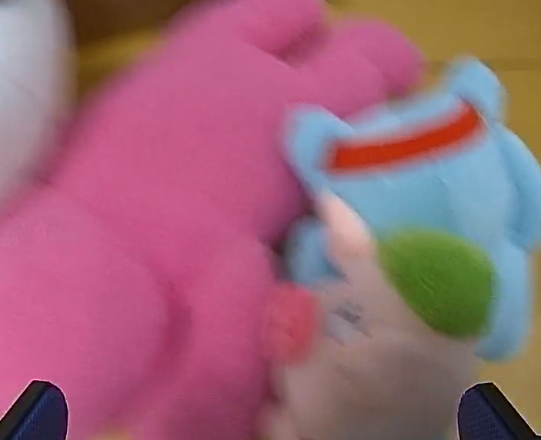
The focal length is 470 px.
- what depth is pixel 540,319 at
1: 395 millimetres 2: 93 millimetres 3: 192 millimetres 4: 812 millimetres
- 1
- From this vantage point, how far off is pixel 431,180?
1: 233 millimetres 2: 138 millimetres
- 1
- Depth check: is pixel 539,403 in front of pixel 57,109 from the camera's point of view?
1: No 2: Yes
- 1
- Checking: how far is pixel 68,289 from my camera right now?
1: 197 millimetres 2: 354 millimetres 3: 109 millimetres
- 1
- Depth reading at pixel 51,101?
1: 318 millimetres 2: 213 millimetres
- 2
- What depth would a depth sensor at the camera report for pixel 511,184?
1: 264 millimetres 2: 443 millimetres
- 1
